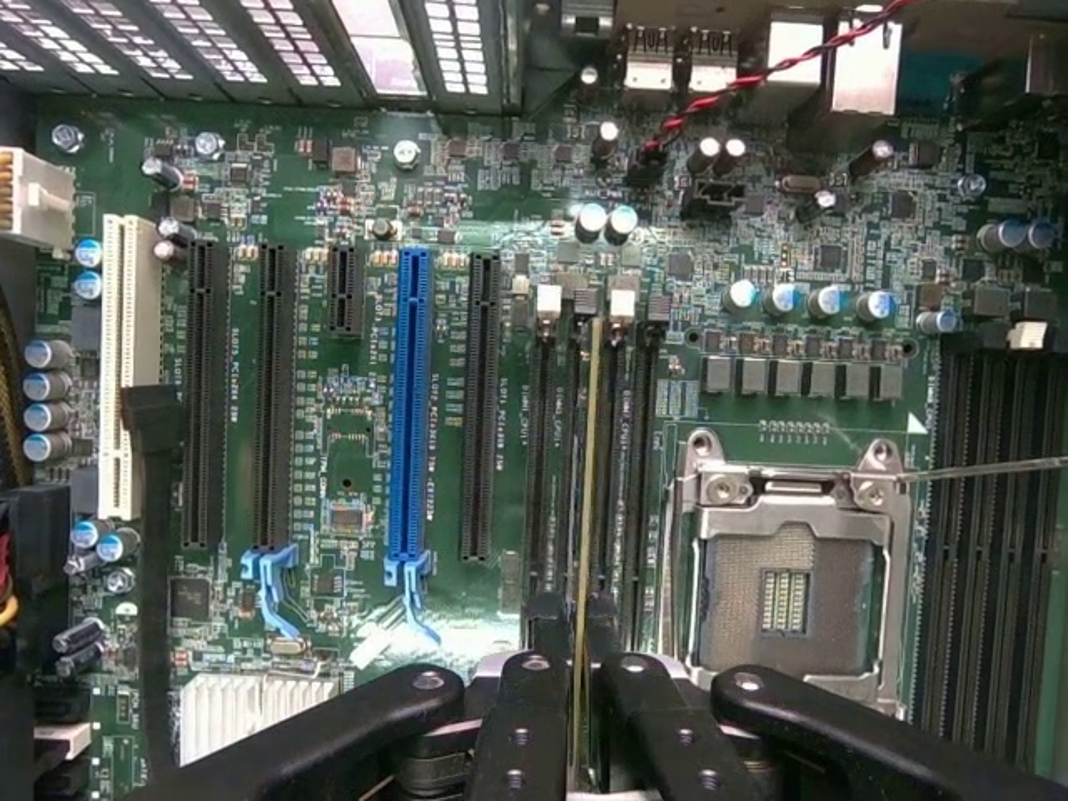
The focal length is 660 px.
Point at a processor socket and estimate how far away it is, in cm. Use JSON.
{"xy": [798, 574], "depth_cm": 20.1}
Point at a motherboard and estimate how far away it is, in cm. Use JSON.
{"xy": [488, 367], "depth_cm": 19.3}
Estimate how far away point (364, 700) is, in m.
0.093
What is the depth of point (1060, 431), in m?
0.200
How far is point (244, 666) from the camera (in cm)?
20.2
